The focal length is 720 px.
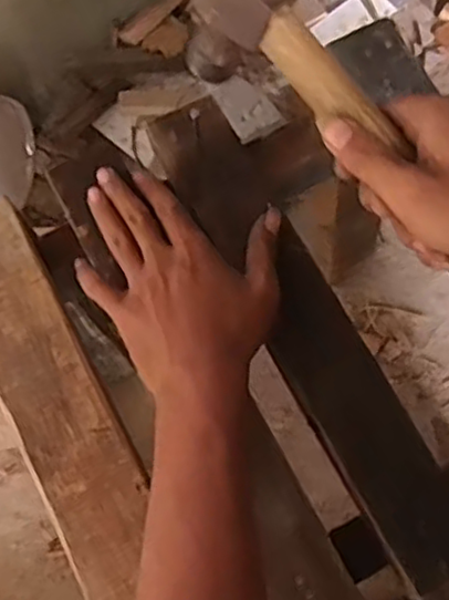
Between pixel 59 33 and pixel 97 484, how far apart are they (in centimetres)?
72.2

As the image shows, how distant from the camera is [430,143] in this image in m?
0.348

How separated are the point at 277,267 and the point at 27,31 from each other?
0.644m

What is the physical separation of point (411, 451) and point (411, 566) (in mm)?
69

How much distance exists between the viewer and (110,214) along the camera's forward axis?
50.2 centimetres

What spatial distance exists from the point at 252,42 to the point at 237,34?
0.036 ft

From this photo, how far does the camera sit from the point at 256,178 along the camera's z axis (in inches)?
21.13

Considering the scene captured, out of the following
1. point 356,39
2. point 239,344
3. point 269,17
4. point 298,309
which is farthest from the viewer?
point 356,39

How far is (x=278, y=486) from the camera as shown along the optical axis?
0.440 meters

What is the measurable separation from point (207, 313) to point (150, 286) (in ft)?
0.156

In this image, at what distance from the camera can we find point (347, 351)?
0.467 m

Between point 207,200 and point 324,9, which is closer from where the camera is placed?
point 207,200

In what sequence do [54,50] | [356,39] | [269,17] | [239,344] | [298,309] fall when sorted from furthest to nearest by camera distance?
[54,50] → [356,39] → [298,309] → [239,344] → [269,17]

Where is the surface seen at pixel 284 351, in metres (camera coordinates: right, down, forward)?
(0.040, 0.034, 0.474)

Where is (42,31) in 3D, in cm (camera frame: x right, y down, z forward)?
(-23.1, -34.4, 97.5)

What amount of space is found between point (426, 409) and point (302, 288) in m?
0.435

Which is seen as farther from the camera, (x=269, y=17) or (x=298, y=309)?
(x=298, y=309)

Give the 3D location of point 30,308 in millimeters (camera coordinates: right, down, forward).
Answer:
(-127, 6, 492)

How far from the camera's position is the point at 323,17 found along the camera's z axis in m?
1.023

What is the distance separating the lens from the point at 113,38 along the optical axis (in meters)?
0.993

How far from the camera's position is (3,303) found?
49.6 centimetres

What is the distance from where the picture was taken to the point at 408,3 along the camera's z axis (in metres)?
1.024
